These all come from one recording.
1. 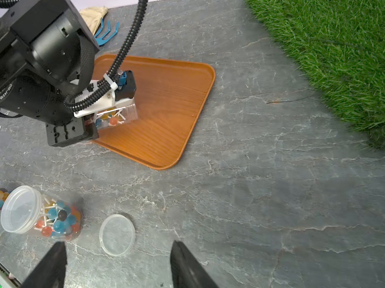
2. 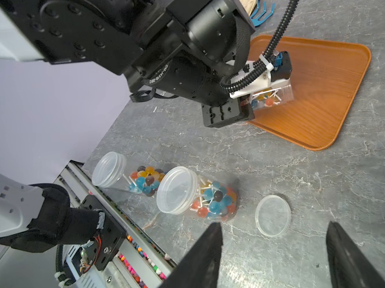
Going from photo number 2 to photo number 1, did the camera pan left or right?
Right
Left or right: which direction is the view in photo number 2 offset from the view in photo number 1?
Left
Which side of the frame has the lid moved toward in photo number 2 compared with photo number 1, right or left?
Right
